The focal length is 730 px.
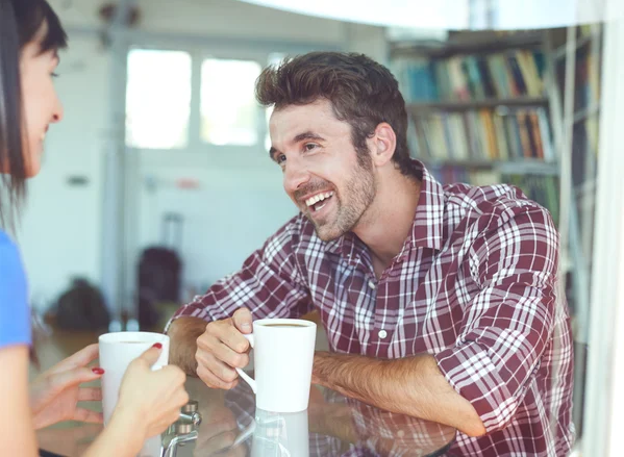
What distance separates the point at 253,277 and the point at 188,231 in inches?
142

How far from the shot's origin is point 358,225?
1345mm

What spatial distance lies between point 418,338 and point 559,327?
0.75 ft

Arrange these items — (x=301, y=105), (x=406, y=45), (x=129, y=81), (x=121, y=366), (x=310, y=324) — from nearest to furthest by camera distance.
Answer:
(x=121, y=366)
(x=310, y=324)
(x=301, y=105)
(x=406, y=45)
(x=129, y=81)

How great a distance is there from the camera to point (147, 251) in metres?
4.76

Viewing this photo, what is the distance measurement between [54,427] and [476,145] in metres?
2.89

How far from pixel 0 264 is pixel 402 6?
75 centimetres

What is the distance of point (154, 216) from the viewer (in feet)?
16.0

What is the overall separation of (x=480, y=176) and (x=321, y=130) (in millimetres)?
2390

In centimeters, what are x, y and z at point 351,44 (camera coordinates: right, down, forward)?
(24, -114, 447)

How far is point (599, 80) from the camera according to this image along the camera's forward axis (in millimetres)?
675

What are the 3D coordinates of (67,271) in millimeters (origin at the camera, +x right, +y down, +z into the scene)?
(-1609, 281, 4769)

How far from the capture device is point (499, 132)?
3.38 metres

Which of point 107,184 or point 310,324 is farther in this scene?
point 107,184

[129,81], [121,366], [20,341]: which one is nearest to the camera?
[20,341]

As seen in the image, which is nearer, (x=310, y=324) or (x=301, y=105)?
(x=310, y=324)

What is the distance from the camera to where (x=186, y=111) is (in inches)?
191

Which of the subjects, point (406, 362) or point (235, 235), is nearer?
point (406, 362)

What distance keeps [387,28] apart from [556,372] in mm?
3055

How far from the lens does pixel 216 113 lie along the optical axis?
4.88m

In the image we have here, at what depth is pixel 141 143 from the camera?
4.81 metres

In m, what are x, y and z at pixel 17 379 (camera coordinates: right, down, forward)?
(-0.23, 0.12, 0.56)

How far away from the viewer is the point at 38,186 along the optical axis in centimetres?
467
